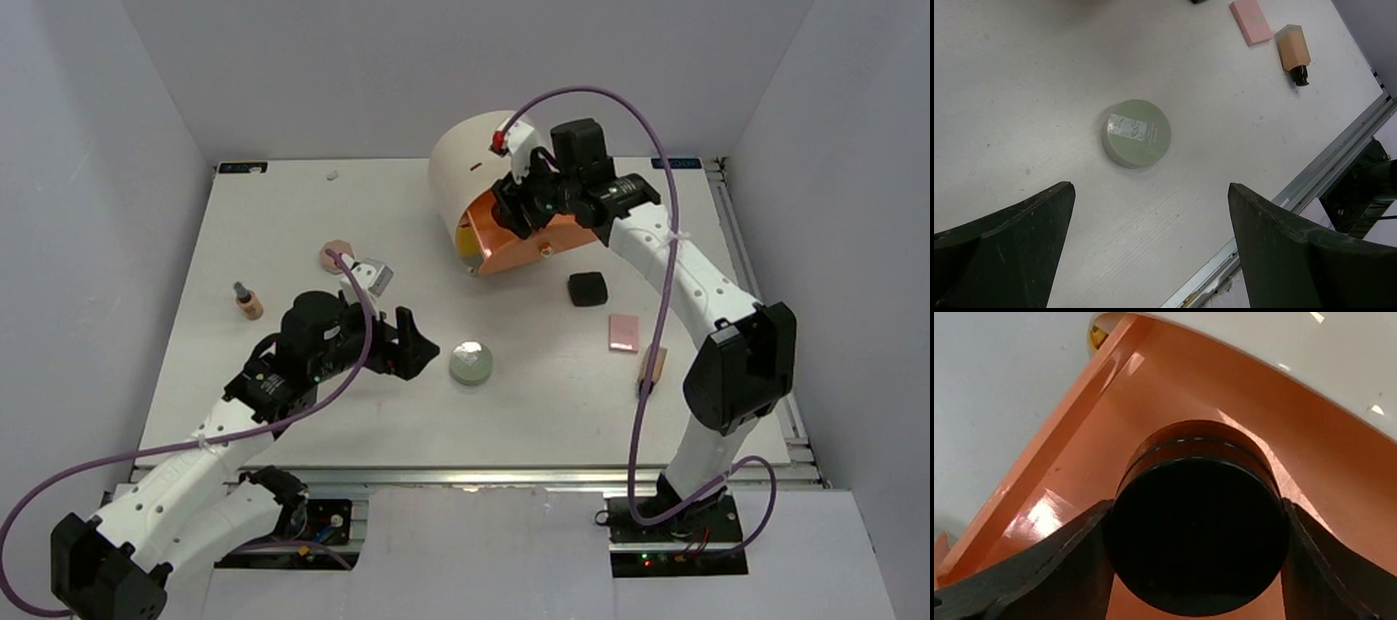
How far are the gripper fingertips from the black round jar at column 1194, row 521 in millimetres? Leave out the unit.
18

